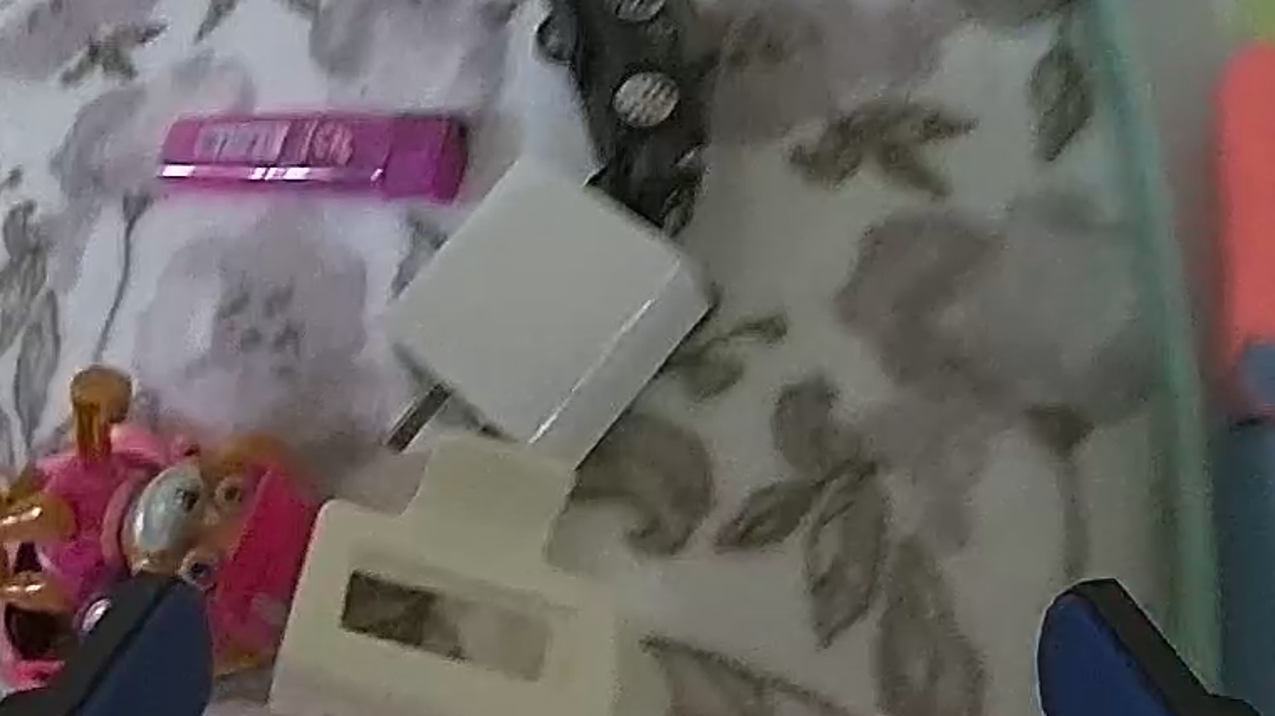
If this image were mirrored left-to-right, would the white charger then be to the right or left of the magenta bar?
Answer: left
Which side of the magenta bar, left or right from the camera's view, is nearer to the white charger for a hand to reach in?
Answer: right
